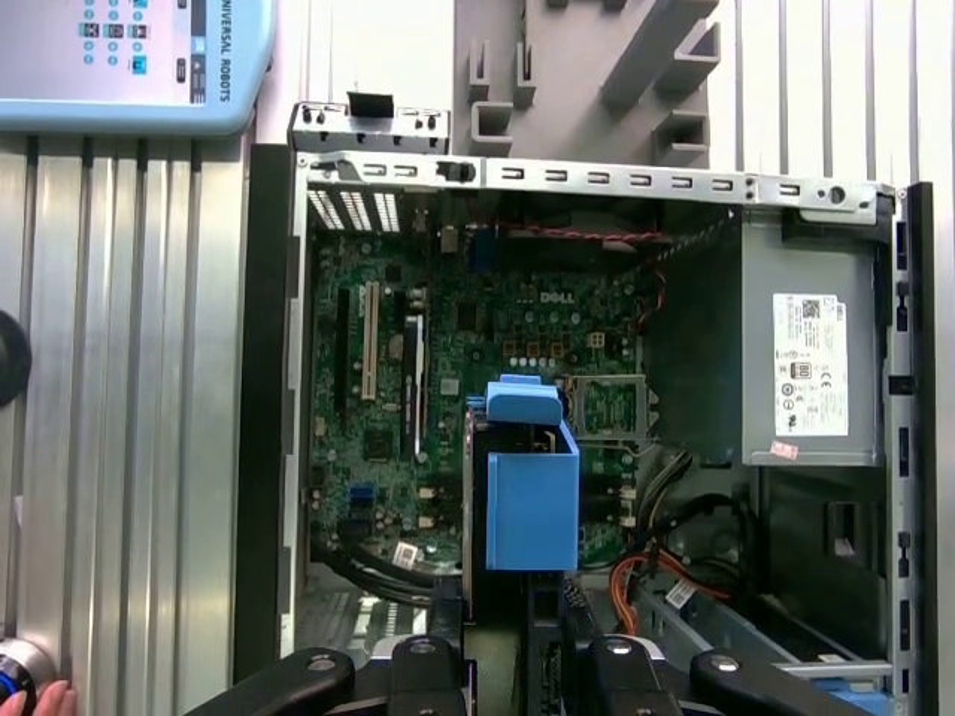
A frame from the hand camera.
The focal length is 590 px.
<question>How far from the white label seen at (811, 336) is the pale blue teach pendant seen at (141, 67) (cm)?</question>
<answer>48.2 centimeters</answer>
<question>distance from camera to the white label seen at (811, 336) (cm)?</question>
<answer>32.1 centimeters</answer>
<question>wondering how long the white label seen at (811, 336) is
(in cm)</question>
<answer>7.7 centimeters</answer>
